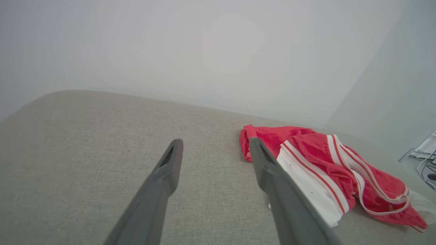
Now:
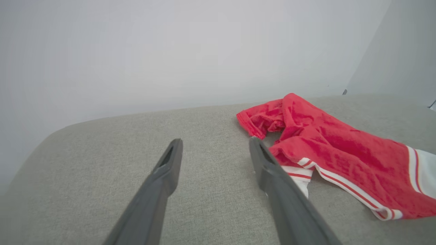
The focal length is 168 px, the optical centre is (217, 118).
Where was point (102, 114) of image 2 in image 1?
[103, 90]
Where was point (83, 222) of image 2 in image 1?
[75, 161]
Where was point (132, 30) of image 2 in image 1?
[154, 21]
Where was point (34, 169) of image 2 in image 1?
[34, 114]
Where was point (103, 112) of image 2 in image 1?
[105, 88]
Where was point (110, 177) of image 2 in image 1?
[107, 134]
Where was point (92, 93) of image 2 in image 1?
[101, 68]
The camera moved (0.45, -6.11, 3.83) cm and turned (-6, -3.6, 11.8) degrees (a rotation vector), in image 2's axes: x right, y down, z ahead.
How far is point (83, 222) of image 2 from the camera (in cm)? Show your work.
In image 1: (75, 161)
Lens distortion: too large to triangulate
Depth by eye ≈ 20.8 cm
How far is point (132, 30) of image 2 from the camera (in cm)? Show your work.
In image 1: (154, 21)
Lens distortion: small
With the camera's turn undone = (154, 21) rotated by (6, 3.6, -11.8) degrees = (141, 14)
Shift in y = 14 - 30 = -16 px
Pixels from centre = 14 - 118 = -104 px
Depth = (focal length · move down - pixels from centre · move ahead) / shift = (168 · (-6.11) - (-104) · 3.83) / (-16) = (-1026.48 - (-398.32)) / (-16) = -628.16 / (-16) = 39.3 cm
